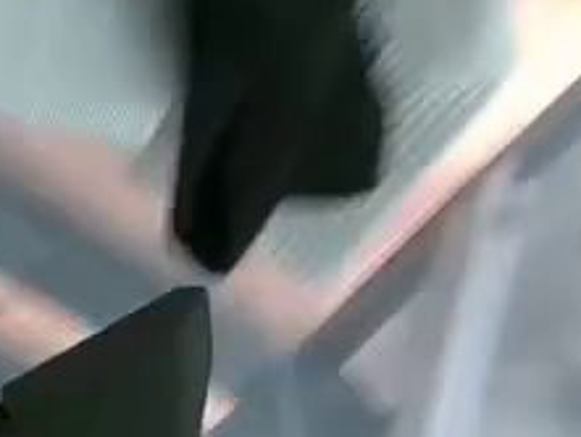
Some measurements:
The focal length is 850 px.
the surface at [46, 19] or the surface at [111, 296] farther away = the surface at [111, 296]
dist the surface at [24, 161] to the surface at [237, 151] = 6.6 cm
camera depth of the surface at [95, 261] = 29.6 cm
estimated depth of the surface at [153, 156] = 27.5 cm
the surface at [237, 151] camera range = 26.3 cm
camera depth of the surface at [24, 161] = 27.1 cm
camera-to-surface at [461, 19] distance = 25.3 cm
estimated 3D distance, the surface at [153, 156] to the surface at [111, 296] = 5.8 cm
